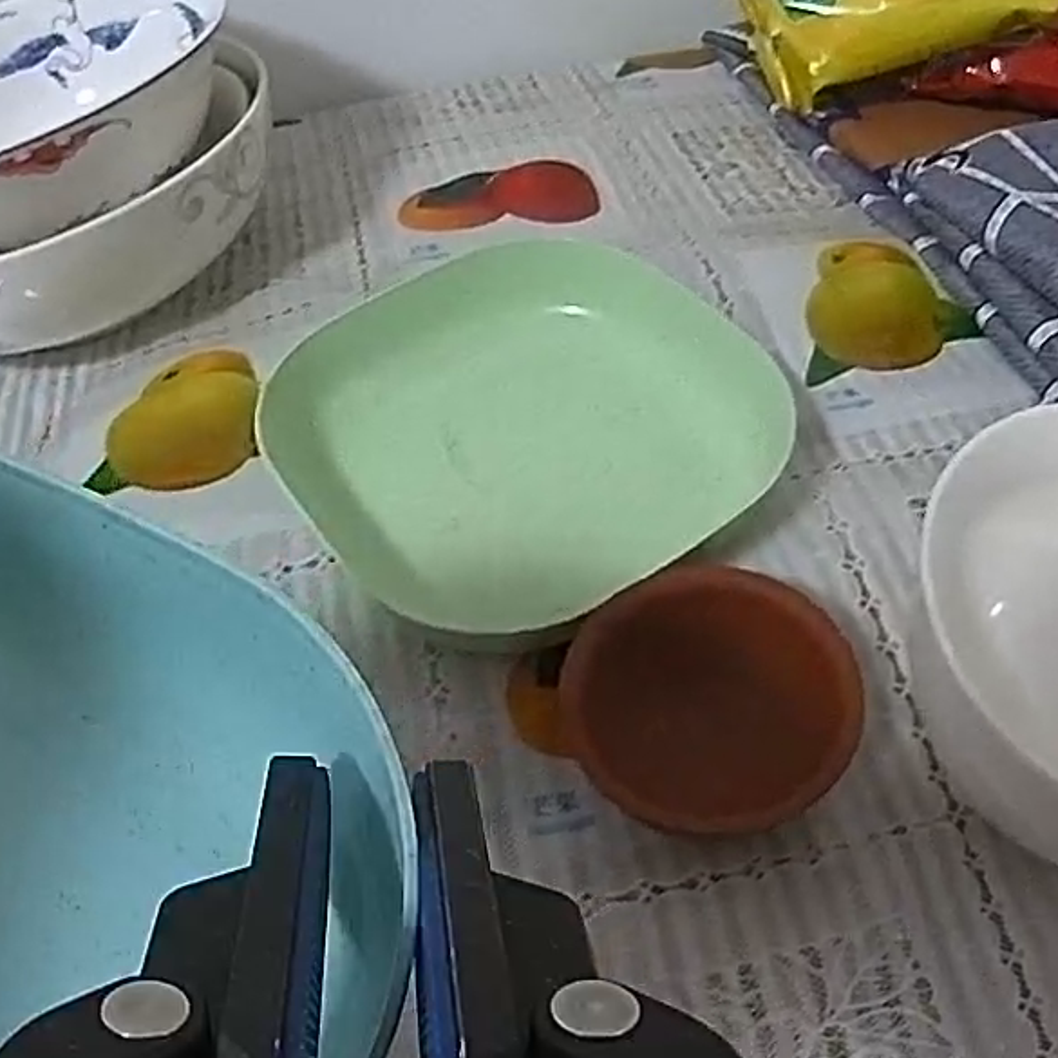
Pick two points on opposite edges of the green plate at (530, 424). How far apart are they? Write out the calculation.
Real size ≈ 14.2 cm
Edges: (330, 546), (714, 311)
Size in pixels = √((714 - 330)² + (546 - 311)²) = 450 px
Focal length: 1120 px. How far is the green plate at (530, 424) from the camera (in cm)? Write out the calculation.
Distance = focal length · real size / size in pixels = 1120 · 14.2 / 450 = 35.3 cm
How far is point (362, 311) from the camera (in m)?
0.36
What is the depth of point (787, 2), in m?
0.42
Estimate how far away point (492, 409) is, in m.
0.36
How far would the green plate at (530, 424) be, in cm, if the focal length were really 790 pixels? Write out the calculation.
Distance = focal length · real size / size in pixels = 790 · 14.2 / 450 = 24.9 cm
